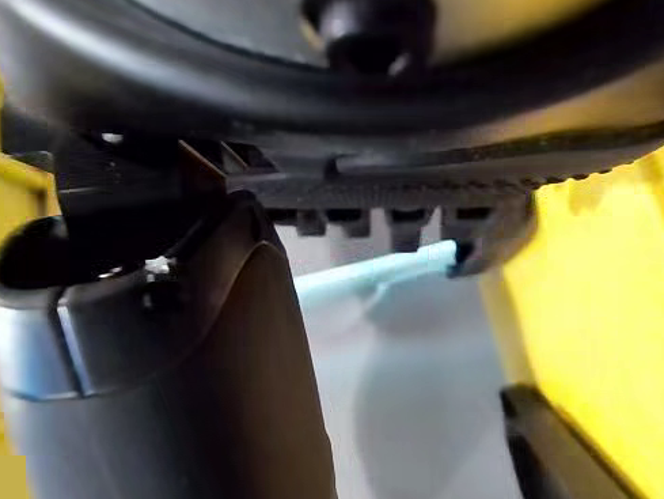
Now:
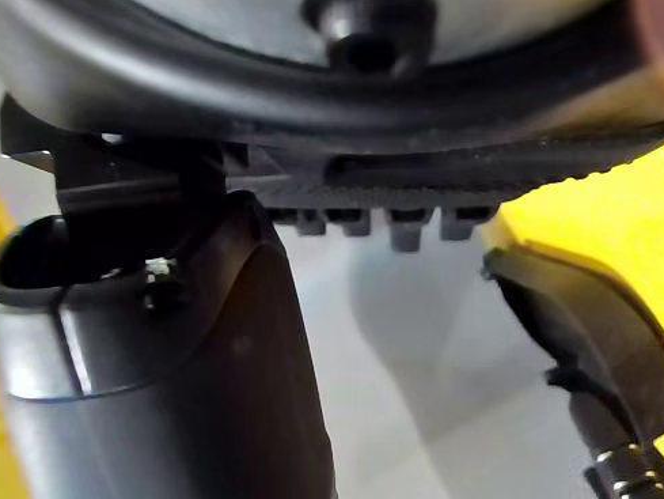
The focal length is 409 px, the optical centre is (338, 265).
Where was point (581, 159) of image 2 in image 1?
on the gripper
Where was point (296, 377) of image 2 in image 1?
on the gripper
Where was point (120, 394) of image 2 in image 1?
on the gripper
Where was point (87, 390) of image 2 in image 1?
moved
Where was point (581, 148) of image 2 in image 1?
on the gripper
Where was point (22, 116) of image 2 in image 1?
on the gripper
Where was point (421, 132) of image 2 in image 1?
on the gripper
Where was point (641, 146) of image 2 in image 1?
on the gripper
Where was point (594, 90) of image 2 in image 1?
on the gripper
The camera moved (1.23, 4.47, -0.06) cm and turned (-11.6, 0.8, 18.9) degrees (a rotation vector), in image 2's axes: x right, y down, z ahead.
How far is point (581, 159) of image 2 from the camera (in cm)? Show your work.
In image 1: it moves with the camera, so can't triangulate
Depth ≈ 7.2 cm
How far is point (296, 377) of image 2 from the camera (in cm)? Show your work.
In image 1: it moves with the camera, so can't triangulate
Depth ≈ 7.4 cm
